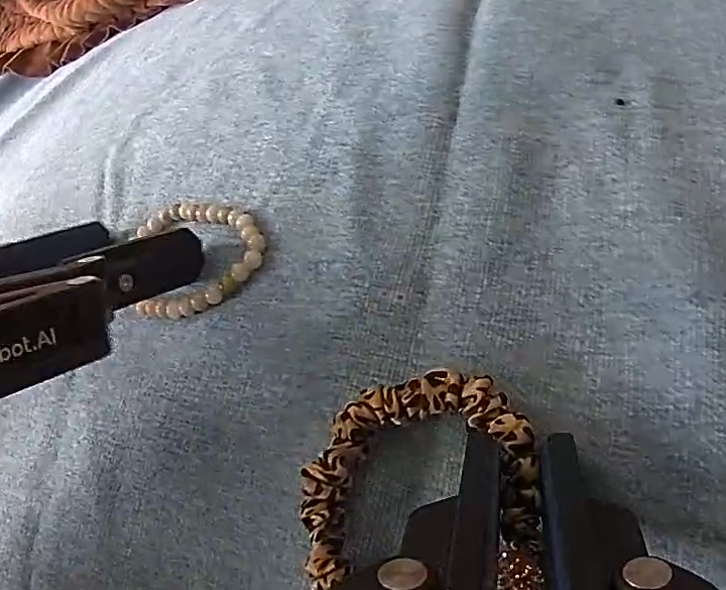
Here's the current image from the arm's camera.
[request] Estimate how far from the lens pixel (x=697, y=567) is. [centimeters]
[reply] 9.3 cm.
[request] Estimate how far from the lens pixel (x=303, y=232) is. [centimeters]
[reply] 19.0 cm.
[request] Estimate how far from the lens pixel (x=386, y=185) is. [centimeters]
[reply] 18.3 cm.
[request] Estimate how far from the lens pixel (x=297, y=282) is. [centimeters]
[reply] 17.9 cm.
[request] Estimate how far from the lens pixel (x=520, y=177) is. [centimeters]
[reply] 16.0 cm.
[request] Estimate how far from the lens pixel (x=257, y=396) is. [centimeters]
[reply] 16.5 cm.
